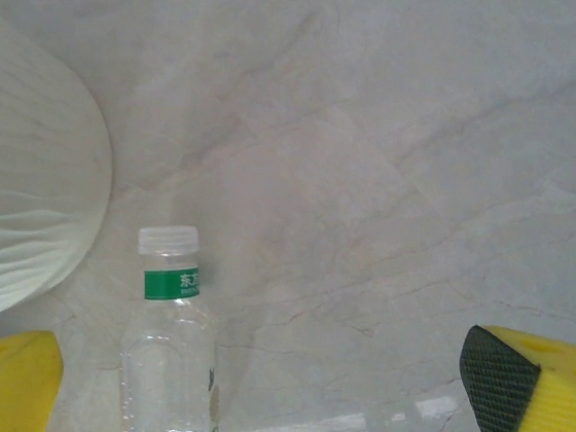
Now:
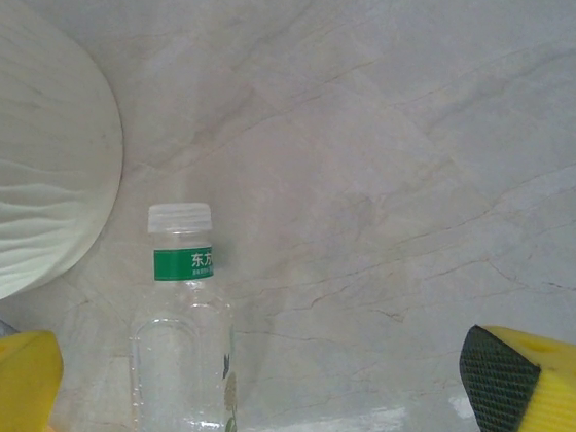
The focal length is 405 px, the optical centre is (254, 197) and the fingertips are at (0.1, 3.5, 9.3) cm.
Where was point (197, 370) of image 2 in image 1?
[184, 383]
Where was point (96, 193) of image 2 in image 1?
[87, 214]
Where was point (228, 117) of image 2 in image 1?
[215, 144]
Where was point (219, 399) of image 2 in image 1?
[205, 411]
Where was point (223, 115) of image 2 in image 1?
[210, 142]
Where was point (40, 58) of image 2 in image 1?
[41, 90]
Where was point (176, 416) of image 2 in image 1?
[164, 427]
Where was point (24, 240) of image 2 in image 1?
[20, 262]
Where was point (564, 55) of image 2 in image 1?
[514, 101]
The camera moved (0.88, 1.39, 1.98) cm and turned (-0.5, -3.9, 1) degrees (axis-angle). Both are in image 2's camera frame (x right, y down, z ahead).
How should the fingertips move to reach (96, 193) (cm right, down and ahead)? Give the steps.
In image 1: (87, 214)
Lens distortion: small
Without the rotation = (87, 214) rotated by (0.5, 3.9, -1) degrees = (119, 213)
Disparity in x = 119 - 96 = 23 px
Pixels from centre = 119 - 254 = -135 px
Depth = (focal length * move right - pixels from centre * move ahead) / disparity = (405 * 0.88 - (-135) * 1.98) / 23 = (356.4 - (-267.3)) / 23 = 623.7 / 23 = 27.1 cm
Right of the camera = (x - centre x) * depth / focal length = (96 - 254) * 27.1 / 405 = -10.6 cm
Down from the camera = (y - centre y) * depth / focal length = (193 - 197) * 27.1 / 405 = -0.3 cm
Offset = (right, down, depth) - fingertips = (-10.6, -0.3, 27.1) - (0.1, 3.5, 9.3) = (-10.7, -3.8, 17.8) cm
Between the fingers? no
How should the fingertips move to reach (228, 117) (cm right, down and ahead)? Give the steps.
In image 1: (215, 144)
Lens distortion: small
Without the rotation = (215, 144) rotated by (0.5, 3.9, -1) degrees = (242, 141)
Disparity in y = 141 - 117 = 24 px
Pixels from centre = 141 - 197 = -56 px
Depth = (focal length * move down - pixels from centre * move ahead) / disparity = (405 * 1.39 - (-56) * 1.98) / 24 = (562.95 - (-110.88)) / 24 = 673.83 / 24 = 28.1 cm
Right of the camera = (x - centre x) * depth / focal length = (228 - 254) * 28.1 / 405 = -1.8 cm
Down from the camera = (y - centre y) * depth / focal length = (117 - 197) * 28.1 / 405 = -5.6 cm
Offset = (right, down, depth) - fingertips = (-1.8, -5.6, 28.1) - (0.1, 3.5, 9.3) = (-1.9, -9.1, 18.8) cm
Between the fingers? no
